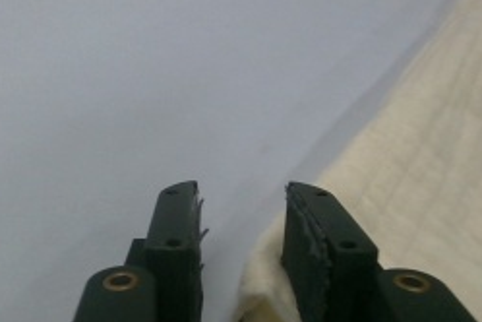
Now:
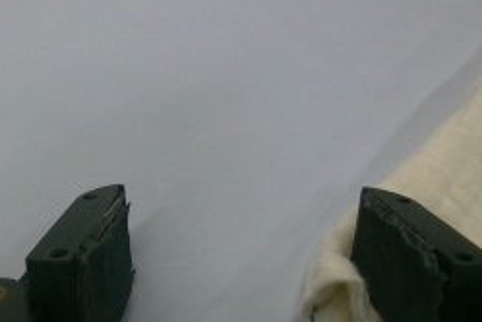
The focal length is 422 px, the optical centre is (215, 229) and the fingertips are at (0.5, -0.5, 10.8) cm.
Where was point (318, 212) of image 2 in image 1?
[252, 218]
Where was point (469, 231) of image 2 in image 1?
[384, 228]
